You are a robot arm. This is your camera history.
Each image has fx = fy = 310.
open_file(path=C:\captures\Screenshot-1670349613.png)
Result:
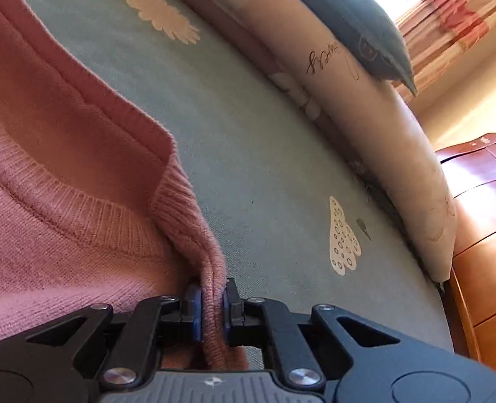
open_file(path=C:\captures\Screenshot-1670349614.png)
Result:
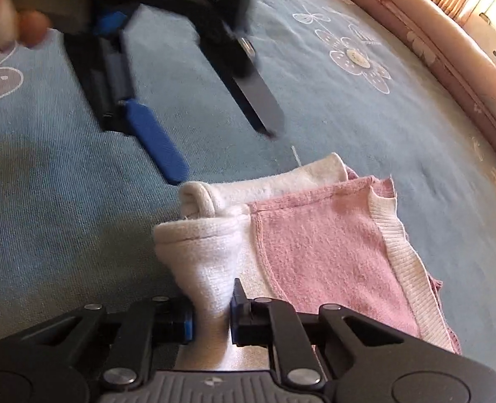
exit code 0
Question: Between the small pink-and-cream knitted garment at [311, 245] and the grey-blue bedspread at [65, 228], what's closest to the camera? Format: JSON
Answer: {"value": "grey-blue bedspread"}

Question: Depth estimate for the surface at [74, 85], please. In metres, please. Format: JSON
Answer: {"value_m": 0.243}

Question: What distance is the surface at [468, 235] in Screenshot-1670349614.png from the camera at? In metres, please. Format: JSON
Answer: {"value_m": 0.396}

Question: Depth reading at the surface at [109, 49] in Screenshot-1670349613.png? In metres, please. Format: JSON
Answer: {"value_m": 0.234}

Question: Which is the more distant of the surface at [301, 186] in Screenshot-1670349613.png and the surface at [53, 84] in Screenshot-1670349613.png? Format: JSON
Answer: {"value": "surface at [301, 186] in Screenshot-1670349613.png"}

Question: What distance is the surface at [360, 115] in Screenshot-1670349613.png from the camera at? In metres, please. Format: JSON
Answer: {"value_m": 0.538}

